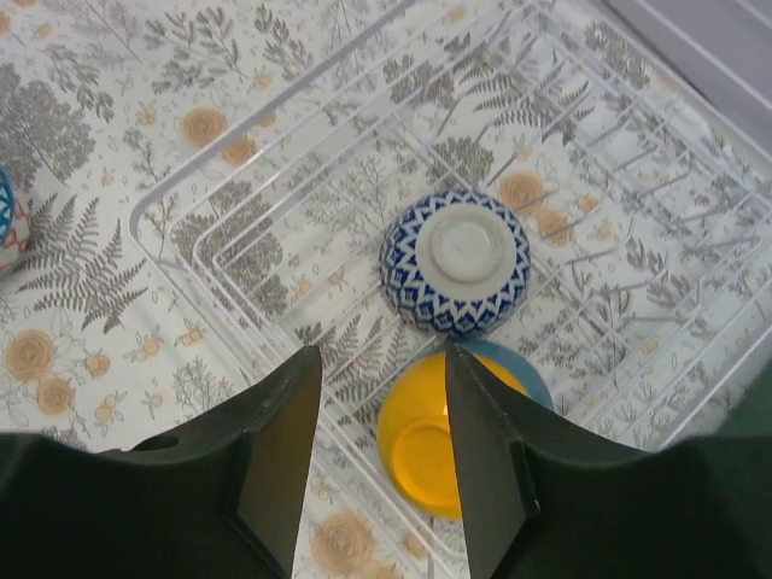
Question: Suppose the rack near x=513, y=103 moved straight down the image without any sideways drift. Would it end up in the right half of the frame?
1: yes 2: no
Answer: 1

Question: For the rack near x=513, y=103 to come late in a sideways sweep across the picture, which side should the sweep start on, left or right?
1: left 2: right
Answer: 1

